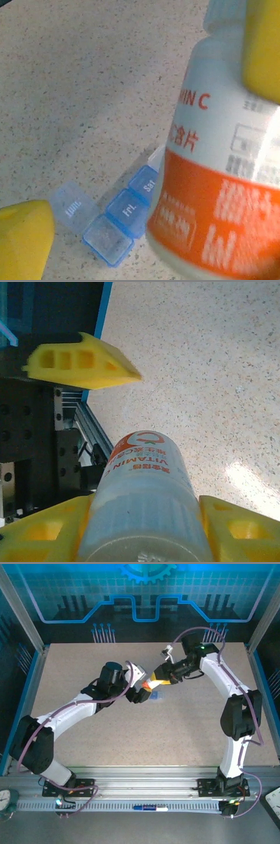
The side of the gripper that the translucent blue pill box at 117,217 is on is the left.
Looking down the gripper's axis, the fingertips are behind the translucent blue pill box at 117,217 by 4.6 in.
